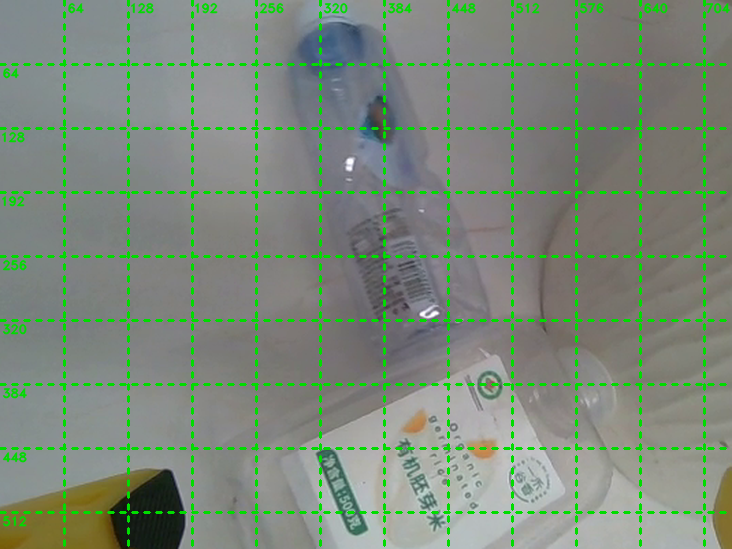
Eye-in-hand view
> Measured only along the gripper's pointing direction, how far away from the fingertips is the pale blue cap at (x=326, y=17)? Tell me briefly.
About 23cm.
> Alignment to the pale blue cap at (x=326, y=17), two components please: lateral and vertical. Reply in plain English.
Needs 6cm left and 8cm up to point at the pale blue cap at (x=326, y=17).
